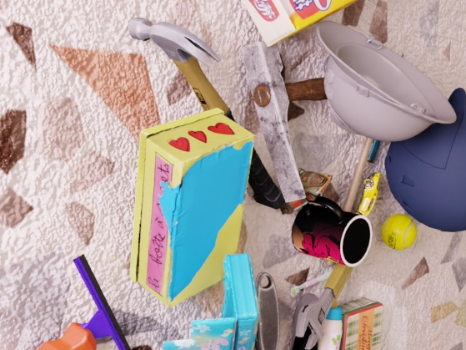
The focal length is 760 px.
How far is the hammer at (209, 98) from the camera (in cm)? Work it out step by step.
Edge pixels: (139, 17), (282, 208)
Physical size across the line of sight: about 30.7 cm
Apparent size = sqrt((282 - 139)^2 + (208 - 17)^2) = 239 px
Distance = focal length * physical size / apparent size = 760 * 30.7 / 239 = 97.6 cm
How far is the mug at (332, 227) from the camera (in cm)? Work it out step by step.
Edge pixels: (294, 218), (371, 242)
Physical size across the line of sight: about 12.6 cm
Apparent size = sqrt((371 - 294)^2 + (242 - 218)^2) = 81 px
Distance = focal length * physical size / apparent size = 760 * 12.6 / 81 = 118.2 cm
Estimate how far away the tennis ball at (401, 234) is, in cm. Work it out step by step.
Edge pixels: (398, 213), (398, 250)
Physical size across the line of sight: about 6.7 cm
Apparent size = 250 - 213 = 37 px
Distance = focal length * physical size / apparent size = 760 * 6.7 / 37 = 137.6 cm
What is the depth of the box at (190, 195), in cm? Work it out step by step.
Edge pixels: (198, 113), (184, 300)
Physical size across the line of sight: about 22.8 cm
Apparent size = sqrt((198 - 184)^2 + (300 - 113)^2) = 188 px
Distance = focal length * physical size / apparent size = 760 * 22.8 / 188 = 92.2 cm
